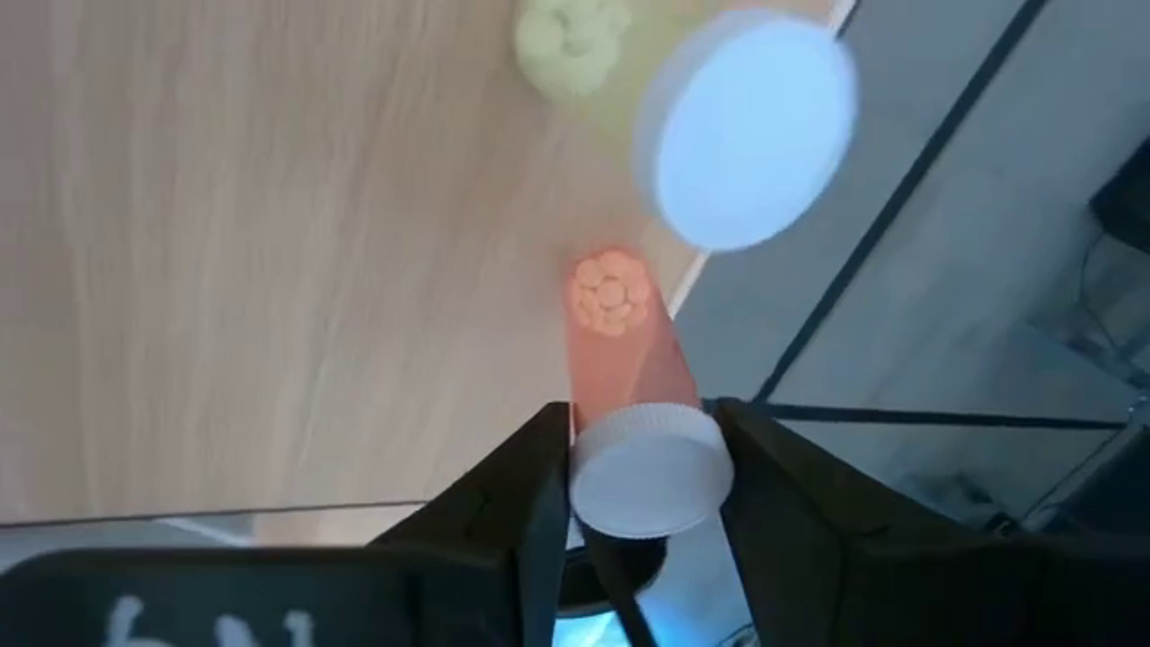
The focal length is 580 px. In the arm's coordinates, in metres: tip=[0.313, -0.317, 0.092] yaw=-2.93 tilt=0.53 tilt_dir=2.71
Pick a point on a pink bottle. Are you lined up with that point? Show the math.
Pink bottle: at (624, 360)
Where the gripper would land: (637, 424)
Error right in the image: about -0.001 m
Error up in the image: about 0.013 m
Image right, in the arm's axes = (cos(yaw), sin(yaw)) = (cos(-2.93), sin(-2.93)) = (-0.978, -0.210)
Image up, in the arm's axes = (-sin(yaw), cos(yaw)) = (0.210, -0.978)
Move = error right * image right + error up * image up = -0.001 * (-0.978, -0.210) + 0.013 * (0.210, -0.978) = (0.004, -0.013) m
Target = tip + move = (0.313, -0.317) + (0.004, -0.013) = (0.317, -0.330) m
Length of the move = sqrt(0.004^2 + (-0.013)^2) = 0.014 m
Lined up (within 0.02 m)? 0.014 < 0.02, so yes
